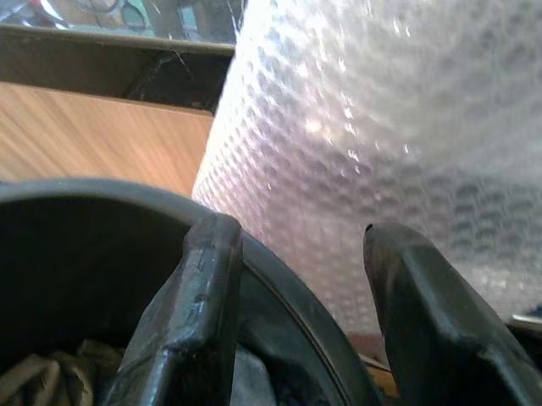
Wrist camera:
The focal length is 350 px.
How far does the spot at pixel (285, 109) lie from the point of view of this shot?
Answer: Approx. 5.2 inches.
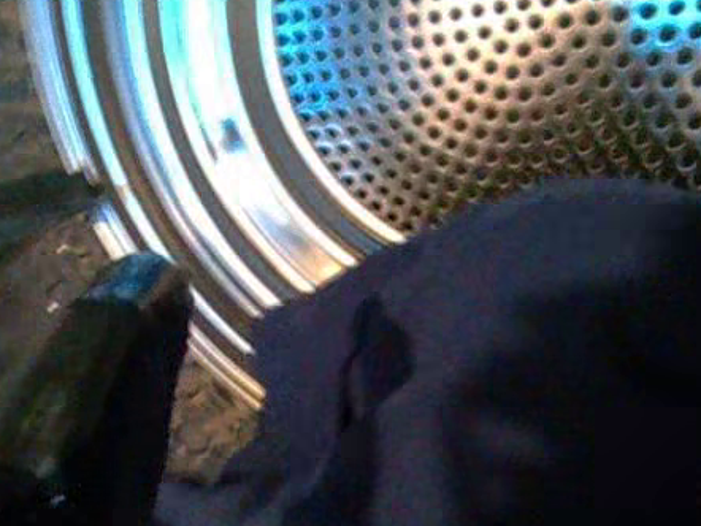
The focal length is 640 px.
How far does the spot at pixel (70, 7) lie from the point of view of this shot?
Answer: Approx. 15.3 inches.
